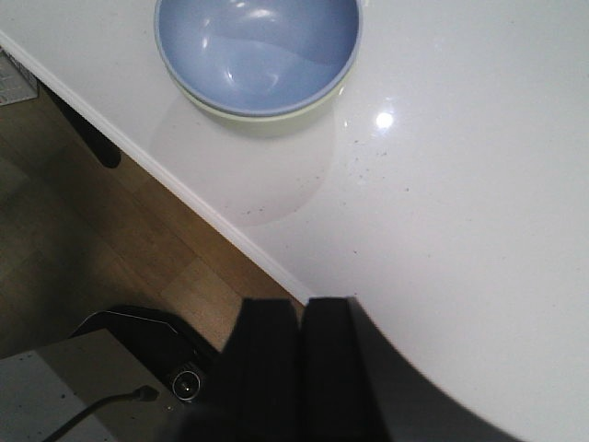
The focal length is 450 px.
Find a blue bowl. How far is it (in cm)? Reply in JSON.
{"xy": [248, 57], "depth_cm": 36.2}
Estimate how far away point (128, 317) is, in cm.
102.9
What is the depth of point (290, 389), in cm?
8.0
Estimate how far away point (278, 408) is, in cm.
7.5
